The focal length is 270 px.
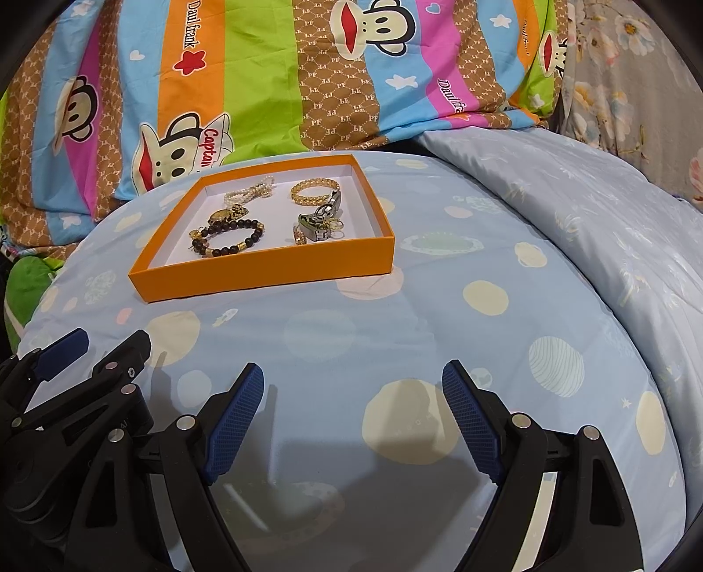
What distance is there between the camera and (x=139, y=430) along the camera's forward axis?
73 millimetres

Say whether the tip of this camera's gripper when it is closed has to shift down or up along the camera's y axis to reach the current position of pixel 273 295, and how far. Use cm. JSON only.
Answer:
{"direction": "up", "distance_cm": 3.7}

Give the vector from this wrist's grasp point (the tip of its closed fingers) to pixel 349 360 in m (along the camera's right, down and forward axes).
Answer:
(-0.003, -0.001, 0.019)

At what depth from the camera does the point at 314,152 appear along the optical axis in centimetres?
40.8

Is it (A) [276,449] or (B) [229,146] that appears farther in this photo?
(B) [229,146]

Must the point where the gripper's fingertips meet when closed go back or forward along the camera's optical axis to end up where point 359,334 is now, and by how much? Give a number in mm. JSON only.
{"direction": "forward", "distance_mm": 31}

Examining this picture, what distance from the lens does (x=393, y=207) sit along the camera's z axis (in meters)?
0.27

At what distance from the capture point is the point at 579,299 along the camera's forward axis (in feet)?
0.57

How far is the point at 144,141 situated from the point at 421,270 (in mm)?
540

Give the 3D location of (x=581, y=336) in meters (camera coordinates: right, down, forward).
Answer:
(0.170, 0.030, 0.148)

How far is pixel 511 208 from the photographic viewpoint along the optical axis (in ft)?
0.93

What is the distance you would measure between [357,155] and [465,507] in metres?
0.46

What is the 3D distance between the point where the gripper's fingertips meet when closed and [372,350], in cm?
2.6

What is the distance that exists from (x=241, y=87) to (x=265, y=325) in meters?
0.48

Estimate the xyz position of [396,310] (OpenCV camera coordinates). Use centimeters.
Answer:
(2.8, 0.9, 17.3)

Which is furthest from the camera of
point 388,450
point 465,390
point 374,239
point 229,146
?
point 229,146

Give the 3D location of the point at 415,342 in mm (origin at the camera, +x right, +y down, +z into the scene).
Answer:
(37, 27, 156)

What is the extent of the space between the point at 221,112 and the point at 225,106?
1.5cm

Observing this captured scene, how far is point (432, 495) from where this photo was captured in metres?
0.10

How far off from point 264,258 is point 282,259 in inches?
0.47

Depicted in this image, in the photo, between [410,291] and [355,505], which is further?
[410,291]

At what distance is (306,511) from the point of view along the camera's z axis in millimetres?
92

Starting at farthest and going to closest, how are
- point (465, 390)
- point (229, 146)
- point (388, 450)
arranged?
point (229, 146)
point (388, 450)
point (465, 390)

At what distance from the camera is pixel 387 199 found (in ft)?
0.93

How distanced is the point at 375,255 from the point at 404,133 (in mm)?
362

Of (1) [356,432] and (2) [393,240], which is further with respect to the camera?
(2) [393,240]

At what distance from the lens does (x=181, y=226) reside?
25.1 cm
